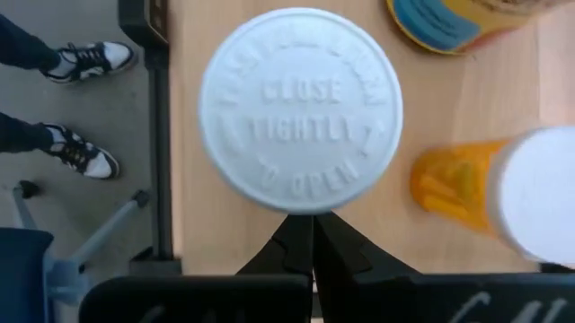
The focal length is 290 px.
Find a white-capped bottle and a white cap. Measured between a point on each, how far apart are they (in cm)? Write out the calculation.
White-capped bottle: pixel (301, 107), depth ≈ 8.1 cm
White cap: pixel (503, 187), depth ≈ 9.1 cm
Difference in the image plane ≈ 6.9 cm
Depth difference = 9.1 - 8.1 = 1.0 cm
Distance = √(difference in the image plane² + depth difference²) = √(6.9² + 1.0²) = 7.0 cm
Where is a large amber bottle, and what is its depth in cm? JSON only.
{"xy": [458, 18], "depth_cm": 11.7}
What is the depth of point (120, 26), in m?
0.234
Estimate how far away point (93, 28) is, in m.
1.001
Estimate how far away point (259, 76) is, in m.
0.080
